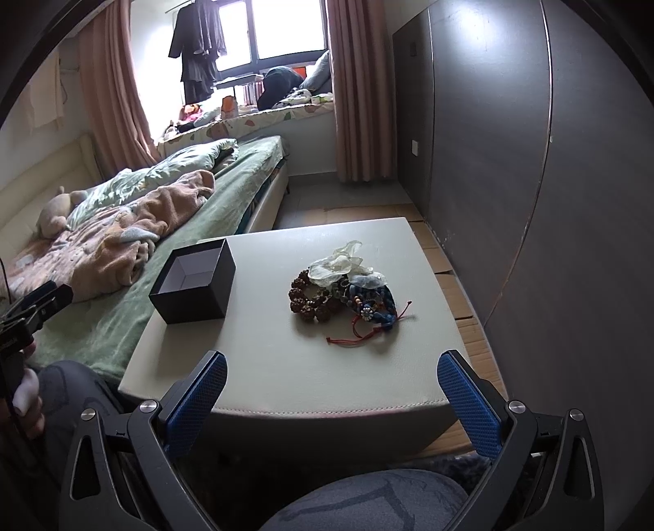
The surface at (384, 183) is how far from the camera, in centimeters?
178.6 cm
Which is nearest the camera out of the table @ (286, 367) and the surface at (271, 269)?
The table @ (286, 367)
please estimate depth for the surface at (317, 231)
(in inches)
18.4 in
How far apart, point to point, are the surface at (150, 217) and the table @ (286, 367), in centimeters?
57.5 cm
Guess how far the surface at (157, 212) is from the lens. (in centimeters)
55.1 cm
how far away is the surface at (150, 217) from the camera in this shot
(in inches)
20.9 in
